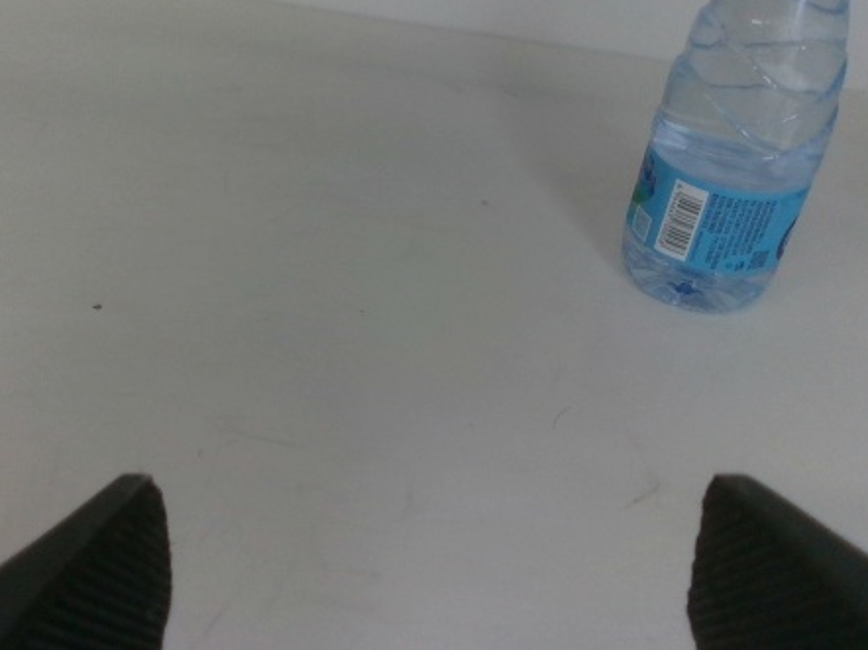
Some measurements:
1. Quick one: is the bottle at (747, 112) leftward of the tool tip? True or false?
False.
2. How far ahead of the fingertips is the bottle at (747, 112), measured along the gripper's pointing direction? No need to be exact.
The bottle at (747, 112): 0.23m.
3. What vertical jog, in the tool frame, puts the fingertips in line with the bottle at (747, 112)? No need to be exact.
Go 0.02m up.
